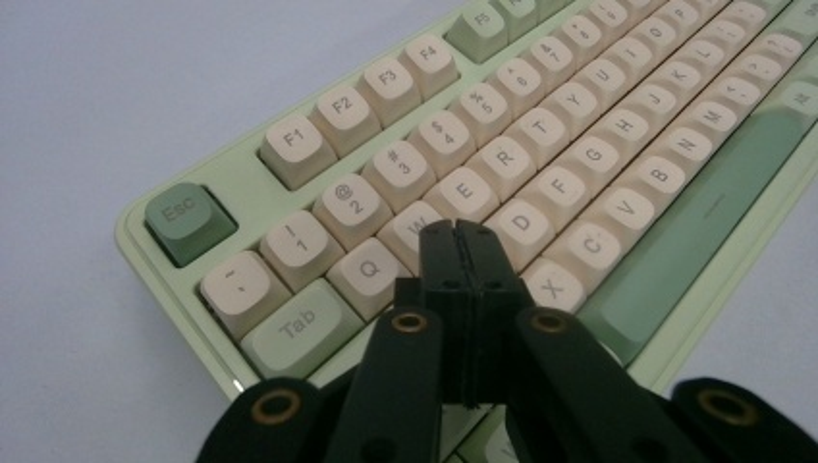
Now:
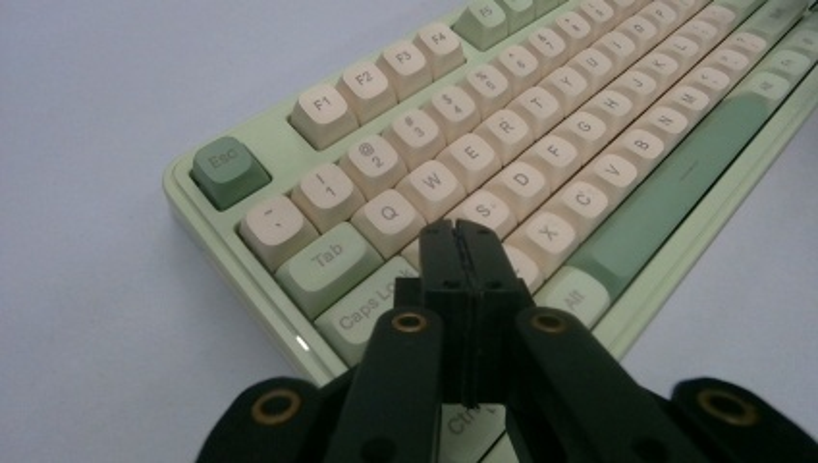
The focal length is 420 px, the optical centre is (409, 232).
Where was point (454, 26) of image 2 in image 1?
[446, 35]
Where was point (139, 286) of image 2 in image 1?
[99, 342]
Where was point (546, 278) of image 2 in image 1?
hidden
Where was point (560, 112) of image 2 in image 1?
[566, 138]
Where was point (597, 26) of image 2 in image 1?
[608, 31]
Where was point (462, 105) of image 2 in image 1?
[453, 133]
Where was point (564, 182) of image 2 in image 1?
[568, 223]
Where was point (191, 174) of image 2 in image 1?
[146, 224]
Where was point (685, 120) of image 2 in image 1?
[710, 144]
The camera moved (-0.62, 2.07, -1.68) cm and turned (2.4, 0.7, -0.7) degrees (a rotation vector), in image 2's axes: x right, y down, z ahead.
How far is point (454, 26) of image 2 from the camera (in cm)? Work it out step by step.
Same point in image 1: (446, 35)
Lens distortion: small
Corrected for the turn = (446, 35) rotated by (-2.4, -0.7, 0.7) degrees = (442, 57)
Shift in y = 57 - 26 = 31 px
Pixels from centre = 57 - 232 = -175 px
Depth = (focal length · move down - pixels from centre · move ahead) / shift = (420 · 2.07 - (-175) · (-1.68)) / 31 = (869.4 - 294) / 31 = 575.4 / 31 = 18.6 cm
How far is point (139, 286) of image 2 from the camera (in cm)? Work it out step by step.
Same point in image 1: (99, 342)
Lens distortion: small
Corrected for the turn = (99, 342) rotated by (-2.4, -0.7, 0.7) degrees = (86, 358)
Shift in y = 358 - 286 = 72 px
Pixels from centre = 358 - 232 = 126 px
Depth = (focal length · move down - pixels from centre · move ahead) / shift = (420 · 2.07 - 126 · (-1.68)) / 72 = (869.4 - (-211.68)) / 72 = 1081.08 / 72 = 15.0 cm
